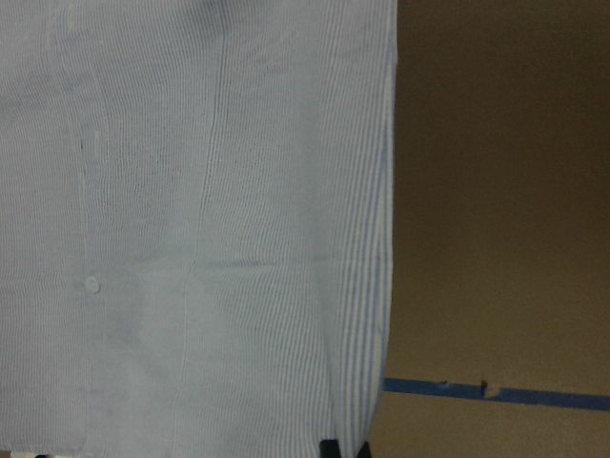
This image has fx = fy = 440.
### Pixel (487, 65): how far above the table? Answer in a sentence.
Relative to the table, the height of pixel (487, 65) is 0 mm.

